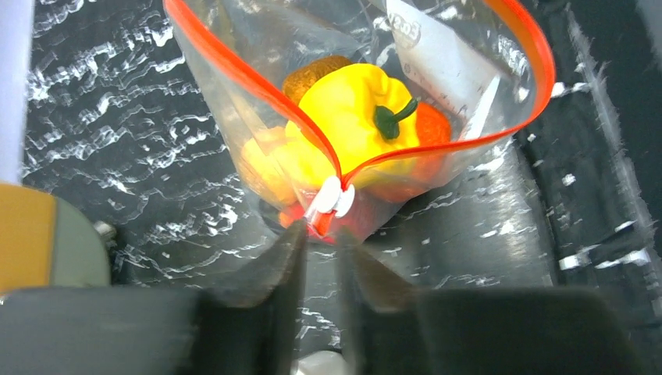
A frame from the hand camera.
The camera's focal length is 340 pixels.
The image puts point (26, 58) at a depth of 0.59 m.
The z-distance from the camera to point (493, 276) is 0.31 m.
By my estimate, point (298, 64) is 0.41 m from the camera.
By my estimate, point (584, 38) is 0.32 m from the camera.
